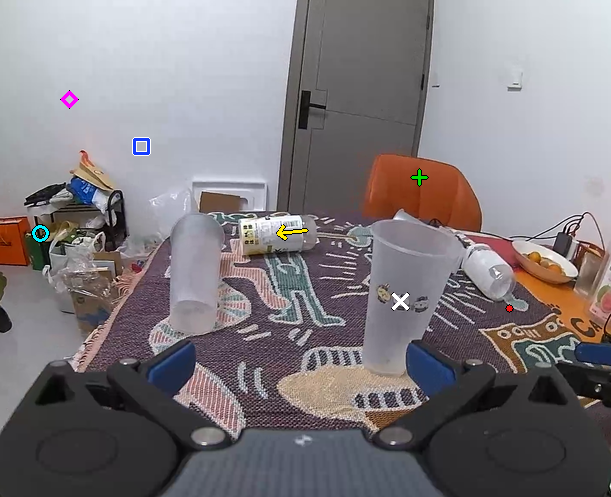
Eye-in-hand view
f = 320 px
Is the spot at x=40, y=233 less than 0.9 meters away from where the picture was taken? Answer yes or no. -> no
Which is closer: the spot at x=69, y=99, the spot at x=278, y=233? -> spot at x=278, y=233
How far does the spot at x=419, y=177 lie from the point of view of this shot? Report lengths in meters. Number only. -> 1.105
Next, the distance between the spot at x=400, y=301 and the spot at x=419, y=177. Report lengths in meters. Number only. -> 0.949
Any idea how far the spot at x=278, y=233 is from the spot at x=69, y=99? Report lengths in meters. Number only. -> 1.962
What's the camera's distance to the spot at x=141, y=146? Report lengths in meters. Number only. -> 1.719
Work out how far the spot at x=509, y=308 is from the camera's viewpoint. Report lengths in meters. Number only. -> 0.468
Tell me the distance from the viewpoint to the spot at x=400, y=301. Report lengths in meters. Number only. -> 0.271
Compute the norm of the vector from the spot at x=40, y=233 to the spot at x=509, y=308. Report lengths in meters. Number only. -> 2.416
